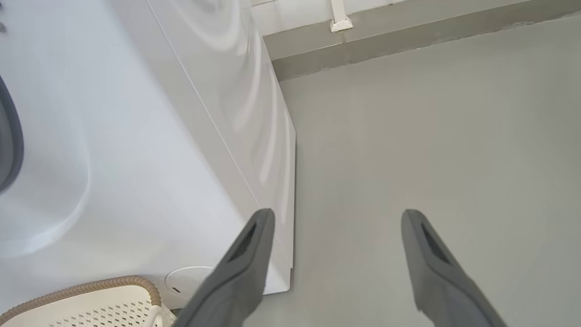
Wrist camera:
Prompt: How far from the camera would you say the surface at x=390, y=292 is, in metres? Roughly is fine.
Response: ~0.47 m.

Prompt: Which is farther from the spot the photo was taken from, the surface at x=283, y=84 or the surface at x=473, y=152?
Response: The surface at x=283, y=84.

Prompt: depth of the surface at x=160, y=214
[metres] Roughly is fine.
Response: ~0.38 m.

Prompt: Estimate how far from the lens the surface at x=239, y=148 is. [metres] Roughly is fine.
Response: ~0.42 m.

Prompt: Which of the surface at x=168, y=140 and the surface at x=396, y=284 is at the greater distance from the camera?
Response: The surface at x=396, y=284.

